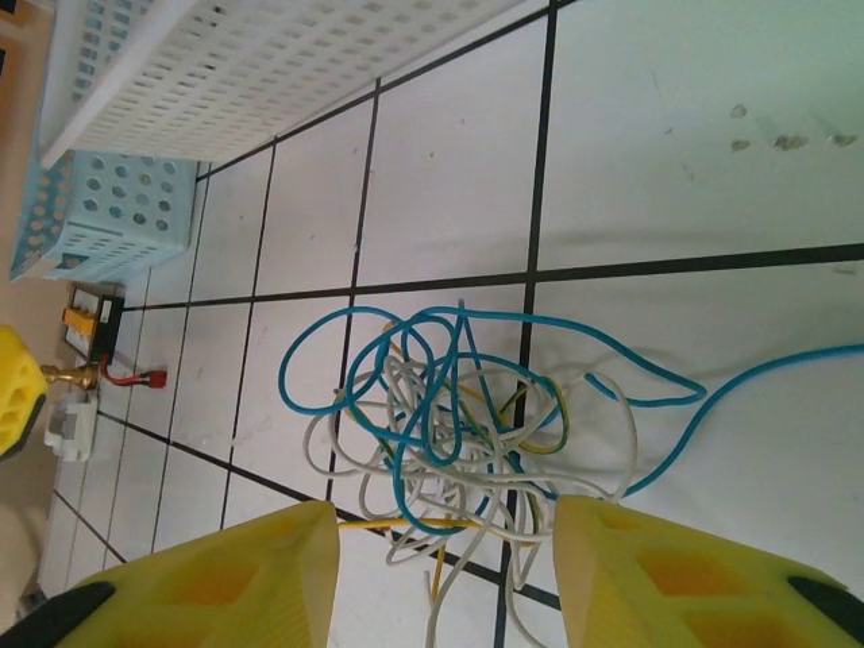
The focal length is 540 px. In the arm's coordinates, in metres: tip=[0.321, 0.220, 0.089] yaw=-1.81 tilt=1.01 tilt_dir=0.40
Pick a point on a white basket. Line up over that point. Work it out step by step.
White basket: at (208, 77)
Spot straight below the gripper: (636, 508)
Error right in the image ≈ -0.127 m
Error up in the image ≈ 0.175 m
Image right, in the arm's axes = (cos(yaw), sin(yaw)) = (cos(-1.81), sin(-1.81)) = (-0.237, -0.972)
Image up, in the arm's axes = (-sin(yaw), cos(yaw)) = (0.972, -0.237)
Move = error right × image right + error up × image up = -0.127 × (-0.237, -0.972) + 0.175 × (0.972, -0.237) = (0.200, 0.082) m
Target = tip + move = (0.321, 0.220) + (0.200, 0.082) = (0.521, 0.302) m
Length of the move = √(0.200² + 0.082²) = 0.216 m
Lined up before moving (within 0.02 m)? 0.216 ≥ 0.02, so no
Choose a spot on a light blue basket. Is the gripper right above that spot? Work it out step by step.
Light blue basket: at (103, 216)
Spot straight below the gripper: (636, 508)
Error right in the image ≈ -0.315 m
Error up in the image ≈ 0.187 m
Image right, in the arm's axes = (cos(yaw), sin(yaw)) = (cos(-1.81), sin(-1.81)) = (-0.237, -0.972)
Image up, in the arm's axes = (-sin(yaw), cos(yaw)) = (0.972, -0.237)
Move = error right × image right + error up × image up = -0.315 × (-0.237, -0.972) + 0.187 × (0.972, -0.237) = (0.256, 0.262) m
Target = tip + move = (0.321, 0.220) + (0.256, 0.262) = (0.577, 0.482) m
Length of the move = √(0.256² + 0.262²) = 0.366 m
Lined up (within 0.02 m)? 0.366 ≥ 0.02, so no
